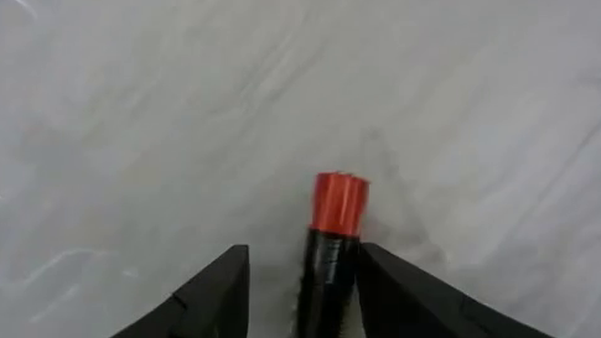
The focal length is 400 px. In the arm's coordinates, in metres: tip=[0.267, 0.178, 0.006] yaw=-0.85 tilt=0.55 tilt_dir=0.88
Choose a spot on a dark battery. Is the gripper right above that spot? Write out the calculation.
Dark battery: pixel (329, 275)
Going straight down, the gripper lands at: (300, 263)
Gap right in the picture: about 0.007 m
Gap up in the picture: about -0.002 m
Picture right, in the arm's axes = (cos(yaw), sin(yaw)) = (cos(-0.85), sin(-0.85)) = (0.660, -0.751)
Picture up, in the arm's axes = (-sin(yaw), cos(yaw)) = (0.751, 0.660)
Move = gap right * picture right + gap up * picture up = 0.007 * (0.660, -0.751) + (-0.002) * (0.751, 0.660) = (0.003, -0.007) m
Target = tip + move = (0.267, 0.178) + (0.003, -0.007) = (0.270, 0.171) m
Length of the move = sqrt(0.003^2 + (-0.007)^2) = 0.008 m
Lined up (within 0.02 m)? 0.008 < 0.02, so yes
